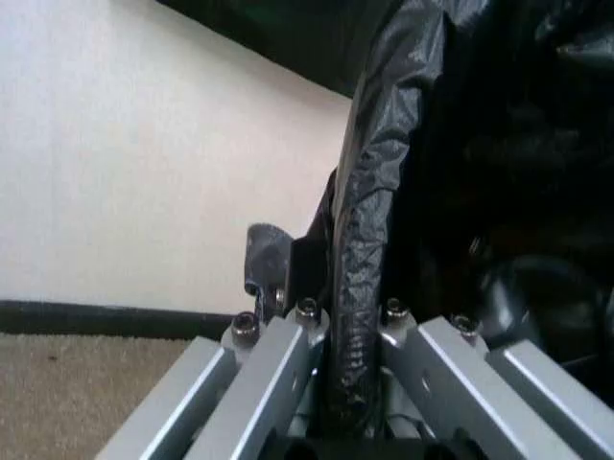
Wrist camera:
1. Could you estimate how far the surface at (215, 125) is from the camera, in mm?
approx. 365 mm
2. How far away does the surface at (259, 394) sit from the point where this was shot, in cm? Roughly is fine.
approx. 7 cm
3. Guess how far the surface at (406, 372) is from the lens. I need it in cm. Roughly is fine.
approx. 9 cm
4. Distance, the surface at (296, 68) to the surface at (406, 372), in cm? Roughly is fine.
approx. 29 cm
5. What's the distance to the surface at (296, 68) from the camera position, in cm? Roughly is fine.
approx. 33 cm
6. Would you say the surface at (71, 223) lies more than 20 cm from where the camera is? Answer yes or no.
yes
